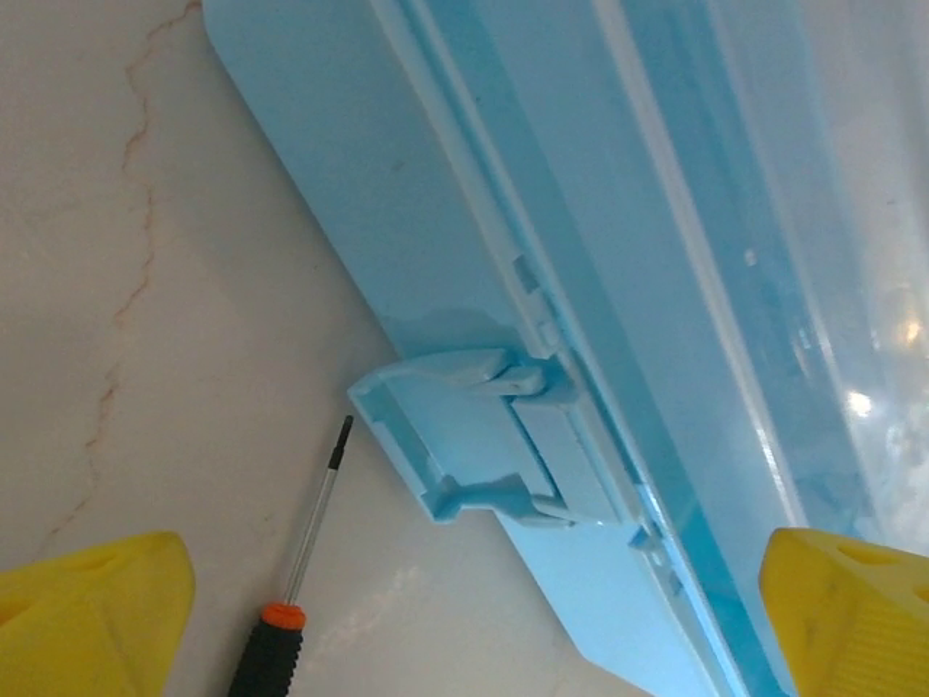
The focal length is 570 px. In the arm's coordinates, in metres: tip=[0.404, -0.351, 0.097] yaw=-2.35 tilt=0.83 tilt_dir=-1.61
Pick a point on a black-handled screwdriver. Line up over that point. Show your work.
Black-handled screwdriver: pixel (283, 639)
Spot straight below the gripper: (300, 498)
Error right in the image ≈ -0.007 m
Error up in the image ≈ -0.032 m
Image right, in the arm's axes = (cos(yaw), sin(yaw)) = (cos(-2.35), sin(-2.35)) = (-0.703, -0.711)
Image up, in the arm's axes = (-sin(yaw), cos(yaw)) = (0.711, -0.703)
Move = error right × image right + error up × image up = -0.007 × (-0.703, -0.711) + (-0.032) × (0.711, -0.703) = (-0.018, 0.027) m
New position = tip + move = (0.404, -0.351) + (-0.018, 0.027) = (0.386, -0.324) m
Length of the move = √((-0.018)² + 0.027²) = 0.032 m
Lined up before moving (within 0.02 m)? 0.032 ≥ 0.02, so no
